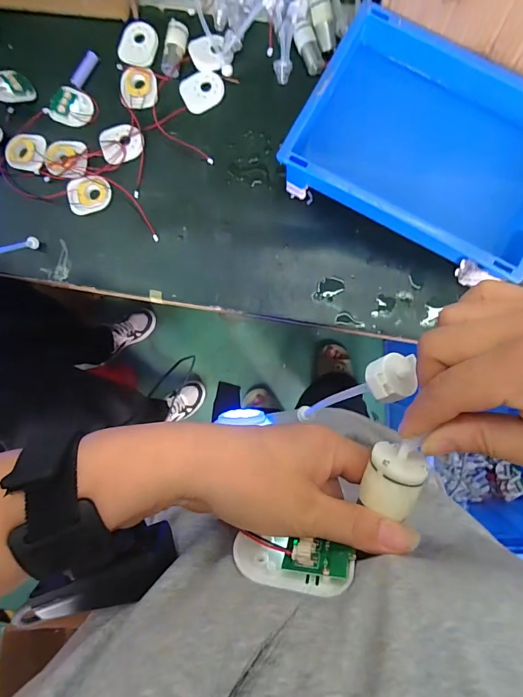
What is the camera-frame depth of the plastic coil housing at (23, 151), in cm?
53.8
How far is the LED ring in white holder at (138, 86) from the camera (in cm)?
53.6
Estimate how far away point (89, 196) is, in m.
0.53
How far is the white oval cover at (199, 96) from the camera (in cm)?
53.6
